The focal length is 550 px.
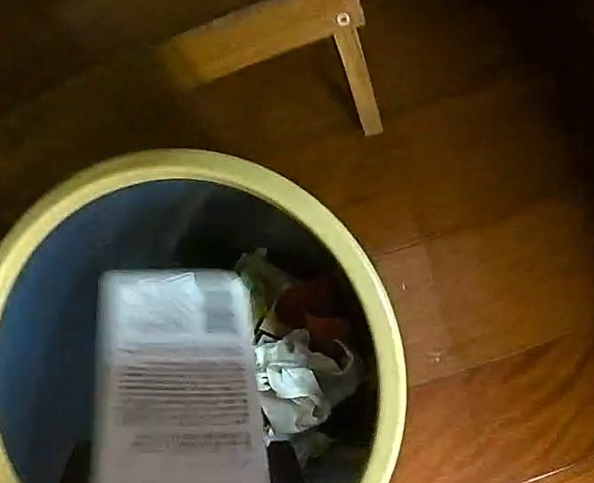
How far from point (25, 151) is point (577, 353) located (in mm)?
509

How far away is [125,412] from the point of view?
9.5 cm

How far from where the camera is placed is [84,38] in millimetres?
574

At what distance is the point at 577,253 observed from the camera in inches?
18.44

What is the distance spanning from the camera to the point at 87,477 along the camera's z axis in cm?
8.9

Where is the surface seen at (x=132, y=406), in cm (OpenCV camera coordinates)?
(-3.0, 3.1, 9.6)

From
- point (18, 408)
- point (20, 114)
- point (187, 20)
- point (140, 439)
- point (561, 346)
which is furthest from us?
point (187, 20)

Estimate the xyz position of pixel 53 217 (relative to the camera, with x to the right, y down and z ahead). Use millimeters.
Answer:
(-123, -14, 259)

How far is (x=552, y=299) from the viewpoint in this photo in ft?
1.539

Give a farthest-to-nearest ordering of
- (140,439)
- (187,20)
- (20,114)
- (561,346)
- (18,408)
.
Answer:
(187,20) → (561,346) → (20,114) → (18,408) → (140,439)

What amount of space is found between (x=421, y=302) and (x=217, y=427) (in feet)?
1.330

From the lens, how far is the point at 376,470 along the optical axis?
0.801ft

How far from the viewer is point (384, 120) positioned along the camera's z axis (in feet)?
1.657

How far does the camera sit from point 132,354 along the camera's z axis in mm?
102

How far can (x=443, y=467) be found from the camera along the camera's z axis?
1.510 ft

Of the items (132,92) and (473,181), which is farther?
(473,181)

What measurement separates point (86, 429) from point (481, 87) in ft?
1.506

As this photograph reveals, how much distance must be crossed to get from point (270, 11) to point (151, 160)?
154 millimetres

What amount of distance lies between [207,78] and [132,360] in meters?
0.311

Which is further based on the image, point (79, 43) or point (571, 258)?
point (79, 43)

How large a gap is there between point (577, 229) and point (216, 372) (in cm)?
46.6

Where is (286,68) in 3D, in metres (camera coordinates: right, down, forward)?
(-0.005, -0.171, 0.523)
